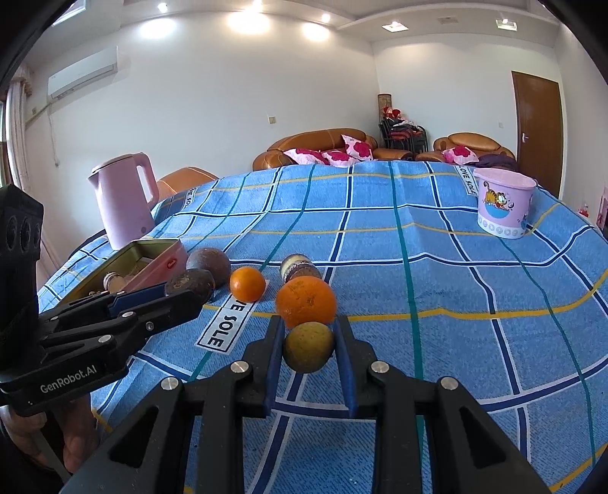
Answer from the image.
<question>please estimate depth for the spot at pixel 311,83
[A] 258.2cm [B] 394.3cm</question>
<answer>A</answer>
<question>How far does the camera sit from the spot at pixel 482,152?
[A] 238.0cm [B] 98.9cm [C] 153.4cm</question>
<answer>A</answer>
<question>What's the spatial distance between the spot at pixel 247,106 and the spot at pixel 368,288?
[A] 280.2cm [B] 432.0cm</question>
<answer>A</answer>
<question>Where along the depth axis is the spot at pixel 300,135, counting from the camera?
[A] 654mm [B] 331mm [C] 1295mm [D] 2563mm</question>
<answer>D</answer>
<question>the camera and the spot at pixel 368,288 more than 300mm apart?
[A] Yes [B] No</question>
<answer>B</answer>
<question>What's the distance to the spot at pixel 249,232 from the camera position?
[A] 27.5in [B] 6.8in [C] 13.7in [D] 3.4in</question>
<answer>C</answer>
